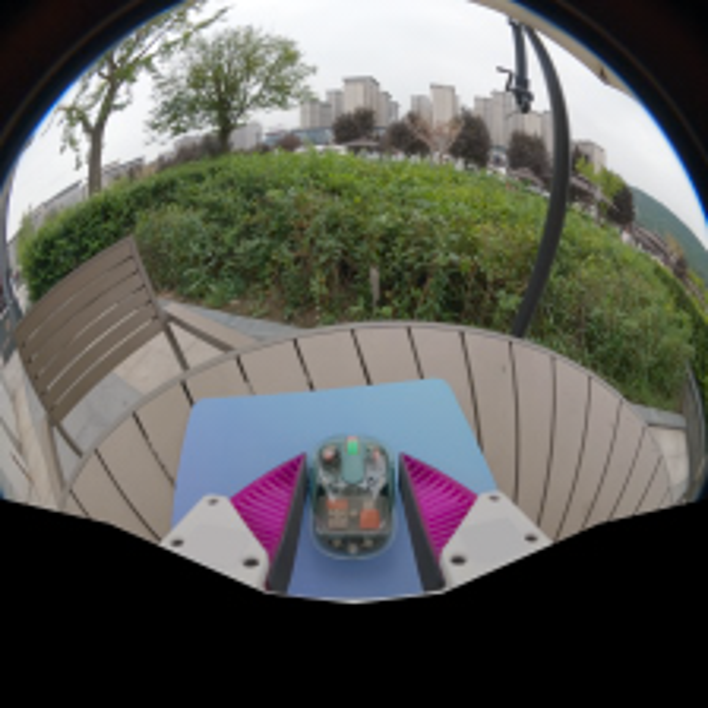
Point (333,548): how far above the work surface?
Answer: 0.7 inches
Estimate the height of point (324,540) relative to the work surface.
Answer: 0.9 inches
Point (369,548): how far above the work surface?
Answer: 0.8 inches
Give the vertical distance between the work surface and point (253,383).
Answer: 0.0 inches
